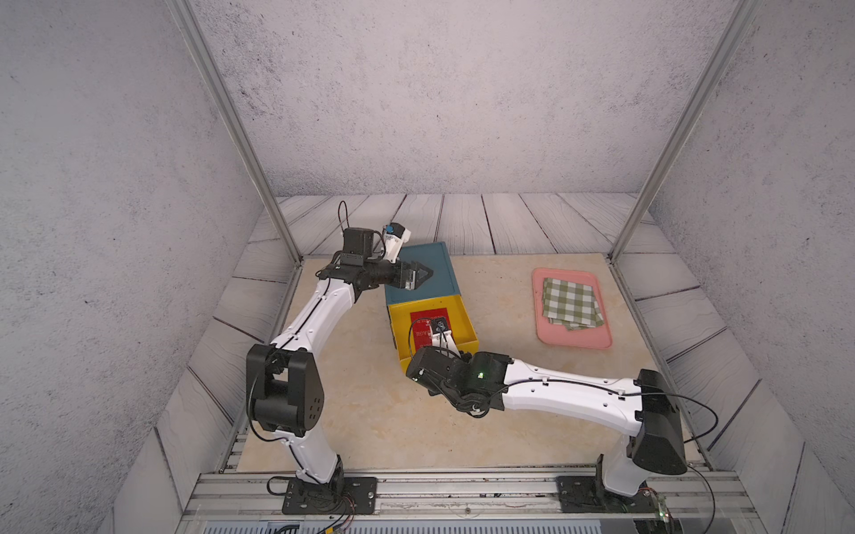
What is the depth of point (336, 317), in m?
0.590
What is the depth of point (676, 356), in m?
0.963
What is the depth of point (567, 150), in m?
0.971
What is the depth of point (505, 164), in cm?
100.7
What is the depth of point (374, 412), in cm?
87.2
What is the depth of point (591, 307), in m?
1.066
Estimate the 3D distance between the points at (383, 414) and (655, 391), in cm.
64.0
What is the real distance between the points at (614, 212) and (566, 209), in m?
0.168
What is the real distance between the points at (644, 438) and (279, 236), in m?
1.146
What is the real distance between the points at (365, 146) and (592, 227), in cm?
80.6
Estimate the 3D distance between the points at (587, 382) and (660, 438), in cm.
9.9
